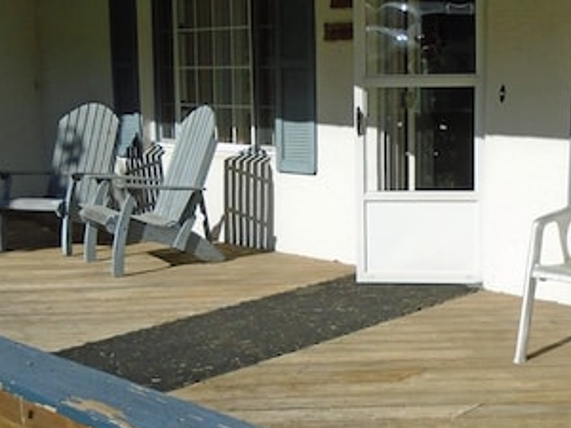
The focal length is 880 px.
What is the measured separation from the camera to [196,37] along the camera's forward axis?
260 inches

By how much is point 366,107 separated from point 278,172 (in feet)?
4.08

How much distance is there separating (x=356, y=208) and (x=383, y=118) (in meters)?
0.53

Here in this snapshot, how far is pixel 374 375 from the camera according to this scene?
3.57m

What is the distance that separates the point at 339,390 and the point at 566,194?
5.95 feet

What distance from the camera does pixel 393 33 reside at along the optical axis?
486cm

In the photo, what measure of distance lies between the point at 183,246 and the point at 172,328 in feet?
3.91

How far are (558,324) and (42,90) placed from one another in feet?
17.2

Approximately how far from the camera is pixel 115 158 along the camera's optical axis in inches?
251

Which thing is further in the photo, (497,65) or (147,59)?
(147,59)

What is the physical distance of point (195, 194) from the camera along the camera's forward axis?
17.9 feet

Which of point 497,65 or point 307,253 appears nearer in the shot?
point 497,65

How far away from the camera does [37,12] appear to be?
7.77 m

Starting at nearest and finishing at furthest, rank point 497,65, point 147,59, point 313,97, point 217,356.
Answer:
point 217,356
point 497,65
point 313,97
point 147,59

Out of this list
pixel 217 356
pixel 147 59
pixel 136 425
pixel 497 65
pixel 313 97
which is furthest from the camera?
pixel 147 59

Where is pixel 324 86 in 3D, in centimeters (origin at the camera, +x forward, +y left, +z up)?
(562, -25, 81)

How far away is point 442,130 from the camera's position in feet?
16.0

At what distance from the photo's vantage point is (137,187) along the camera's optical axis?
5.40m

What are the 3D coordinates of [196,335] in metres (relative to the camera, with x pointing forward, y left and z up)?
(4.19, 0.41, -0.57)

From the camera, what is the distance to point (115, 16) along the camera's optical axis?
22.7 ft

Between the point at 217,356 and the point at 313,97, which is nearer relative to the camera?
the point at 217,356

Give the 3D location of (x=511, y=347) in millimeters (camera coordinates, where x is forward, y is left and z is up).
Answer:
(3863, -1003, -593)

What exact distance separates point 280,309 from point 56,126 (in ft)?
13.0
